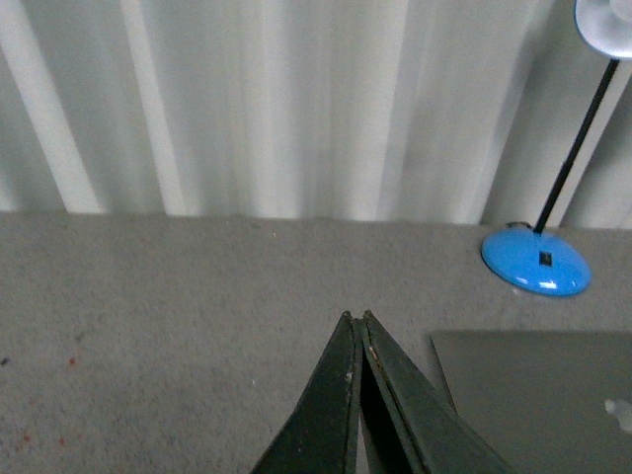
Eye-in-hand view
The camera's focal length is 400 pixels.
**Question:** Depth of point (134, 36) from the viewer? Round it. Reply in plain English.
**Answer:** From the lens, point (134, 36) is about 0.47 m away.

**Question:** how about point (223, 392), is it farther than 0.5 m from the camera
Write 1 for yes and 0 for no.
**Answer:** 0

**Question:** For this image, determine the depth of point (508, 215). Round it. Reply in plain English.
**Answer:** Point (508, 215) lies at roughly 0.66 m from the camera.

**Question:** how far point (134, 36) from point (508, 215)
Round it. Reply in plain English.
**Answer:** In the real scene, point (134, 36) and point (508, 215) are separated by 0.61 m, point to point.

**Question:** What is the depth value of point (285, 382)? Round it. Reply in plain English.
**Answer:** Seen from the camera, point (285, 382) lies at a depth of 0.37 m.

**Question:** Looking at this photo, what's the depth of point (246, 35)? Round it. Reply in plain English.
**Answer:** Point (246, 35) appears at a camera distance of 0.48 m.

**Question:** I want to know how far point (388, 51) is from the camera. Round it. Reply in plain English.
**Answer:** Point (388, 51) lies at roughly 0.48 m from the camera.

